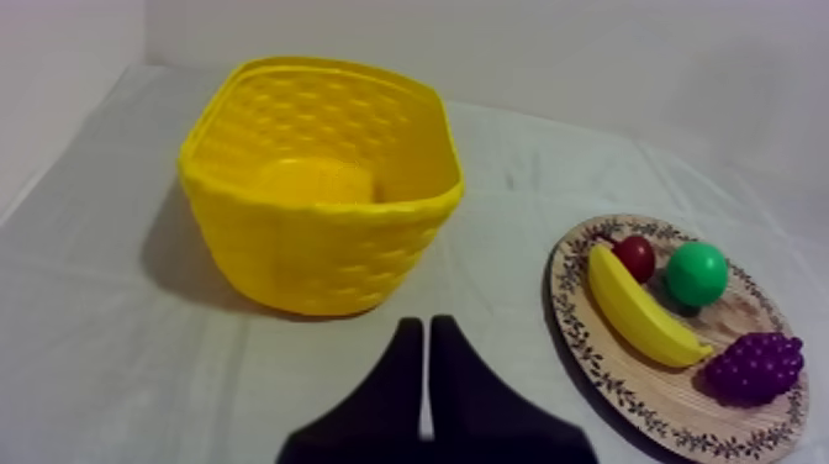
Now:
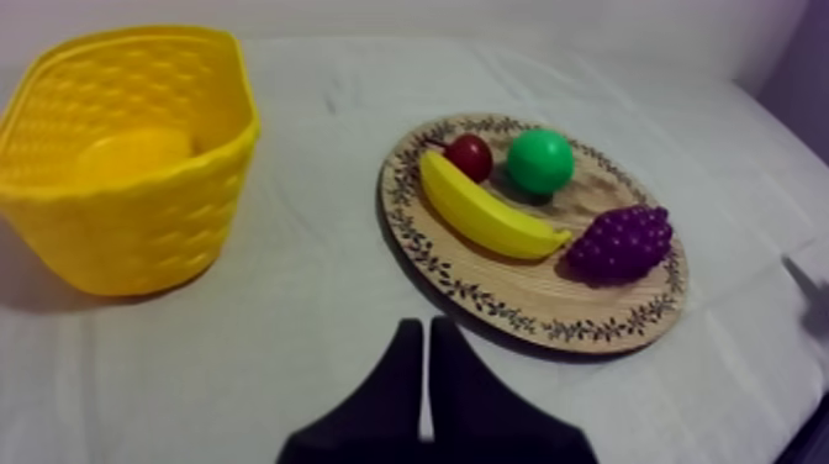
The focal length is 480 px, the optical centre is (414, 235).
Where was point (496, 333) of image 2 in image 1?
[631, 431]
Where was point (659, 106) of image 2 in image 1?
[805, 237]
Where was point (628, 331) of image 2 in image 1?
[746, 452]
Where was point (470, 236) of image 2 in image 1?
[624, 334]
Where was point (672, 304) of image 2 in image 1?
[789, 434]
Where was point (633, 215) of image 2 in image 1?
[772, 341]
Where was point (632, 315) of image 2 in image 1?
[752, 438]
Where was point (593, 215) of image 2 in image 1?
[735, 335]
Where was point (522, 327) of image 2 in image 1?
[655, 429]
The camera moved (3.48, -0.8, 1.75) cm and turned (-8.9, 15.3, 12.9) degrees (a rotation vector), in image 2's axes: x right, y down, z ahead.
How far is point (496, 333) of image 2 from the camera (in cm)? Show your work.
In image 1: (631, 431)
Lens distortion: too large to triangulate
Depth ≈ 34.9 cm
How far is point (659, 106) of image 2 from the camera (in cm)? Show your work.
In image 1: (805, 237)
Lens distortion: too large to triangulate
Depth ≈ 76.8 cm
